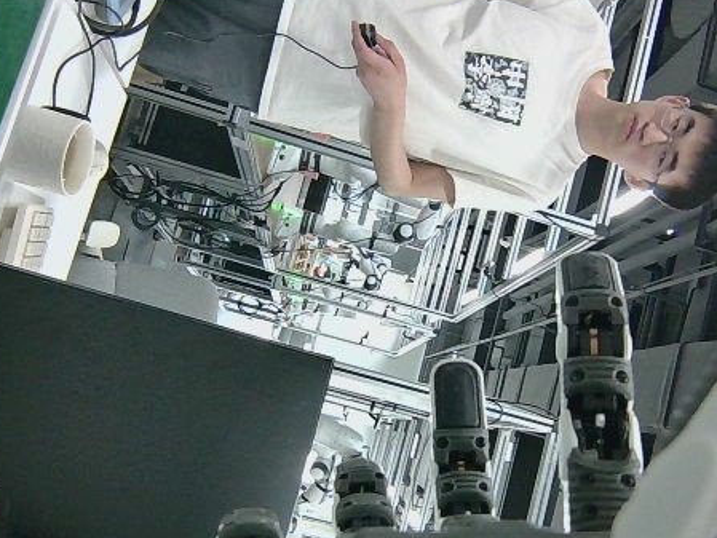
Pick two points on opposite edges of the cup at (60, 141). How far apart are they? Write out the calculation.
True span ~ 8.7 cm
Edges: (47, 188), (69, 112)
Apparent span = sqrt((69 - 47)**2 + (188 - 112)**2) = 79 px
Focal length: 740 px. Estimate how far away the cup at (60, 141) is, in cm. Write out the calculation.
Depth = focal length * true span / apparent span = 740 * 8.7 / 79 = 81.5 cm
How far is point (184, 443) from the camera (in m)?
0.60
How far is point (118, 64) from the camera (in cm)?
108.2
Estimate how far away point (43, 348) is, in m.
0.57
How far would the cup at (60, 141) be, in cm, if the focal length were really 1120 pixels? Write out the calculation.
Depth = focal length * true span / apparent span = 1120 * 8.7 / 79 = 123.3 cm
